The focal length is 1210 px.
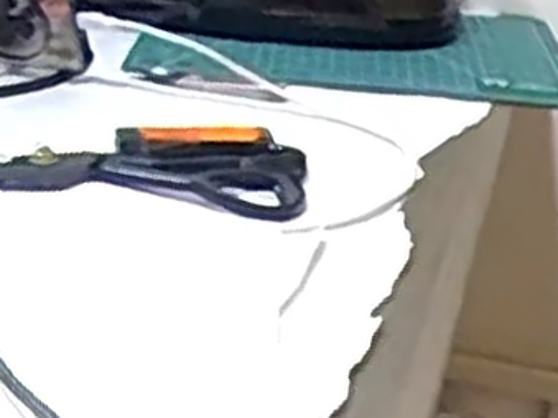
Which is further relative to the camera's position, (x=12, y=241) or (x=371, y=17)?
(x=371, y=17)

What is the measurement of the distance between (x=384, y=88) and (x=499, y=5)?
9.62 inches

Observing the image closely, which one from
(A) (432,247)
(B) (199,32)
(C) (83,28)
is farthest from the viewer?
(B) (199,32)

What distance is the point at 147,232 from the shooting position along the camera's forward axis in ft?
2.033

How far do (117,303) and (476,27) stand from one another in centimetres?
40.2

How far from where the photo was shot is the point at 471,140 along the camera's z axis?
2.345 feet

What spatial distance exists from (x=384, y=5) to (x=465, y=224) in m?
0.344

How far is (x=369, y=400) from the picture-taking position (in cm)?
43.5

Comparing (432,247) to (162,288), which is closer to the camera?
(432,247)

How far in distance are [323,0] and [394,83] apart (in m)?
0.109

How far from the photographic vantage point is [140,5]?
2.731ft

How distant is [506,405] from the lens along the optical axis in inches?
42.55

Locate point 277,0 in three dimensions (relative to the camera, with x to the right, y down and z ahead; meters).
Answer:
(-0.002, -0.146, 0.861)

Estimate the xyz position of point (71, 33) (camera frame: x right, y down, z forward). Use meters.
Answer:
(-0.125, -0.106, 0.725)

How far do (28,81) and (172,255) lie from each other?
0.615ft

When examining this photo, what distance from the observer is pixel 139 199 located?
0.601m

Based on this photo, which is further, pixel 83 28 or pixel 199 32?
pixel 199 32

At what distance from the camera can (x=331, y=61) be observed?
33.14 inches

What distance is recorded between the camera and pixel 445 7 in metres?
0.911

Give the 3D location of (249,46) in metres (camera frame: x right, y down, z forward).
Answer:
(-0.021, -0.111, 0.834)

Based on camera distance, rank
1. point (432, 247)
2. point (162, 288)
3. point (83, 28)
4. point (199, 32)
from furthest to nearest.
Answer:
1. point (199, 32)
2. point (83, 28)
3. point (162, 288)
4. point (432, 247)

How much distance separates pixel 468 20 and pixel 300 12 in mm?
136

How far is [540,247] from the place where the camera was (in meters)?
1.040
